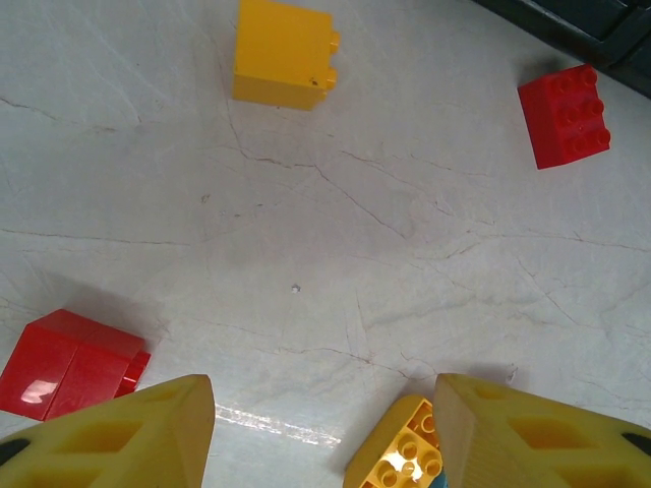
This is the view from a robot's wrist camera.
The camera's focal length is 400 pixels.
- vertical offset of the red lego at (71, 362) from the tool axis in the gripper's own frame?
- For the arm to point straight at the red lego at (71, 362), its up/down shift in gripper coordinates is 0.033 metres down.
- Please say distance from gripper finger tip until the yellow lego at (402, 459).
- Straight-line range from the fingertips to the yellow lego at (402, 459): 0.126 metres.
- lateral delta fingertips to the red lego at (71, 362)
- The side offset from the fingertips to the red lego at (71, 362) works out to 0.095 metres left.
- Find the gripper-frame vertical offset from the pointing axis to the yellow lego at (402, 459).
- The up/down move of the end effector in its own frame that lines it up with the yellow lego at (402, 459) is 0.105 metres down.
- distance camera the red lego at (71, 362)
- Measured from the camera, the red lego at (71, 362) is 0.150 metres away.
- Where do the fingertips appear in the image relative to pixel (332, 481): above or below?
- The fingertips appear above pixel (332, 481) in the image.
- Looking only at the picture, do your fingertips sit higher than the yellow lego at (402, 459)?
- Yes.
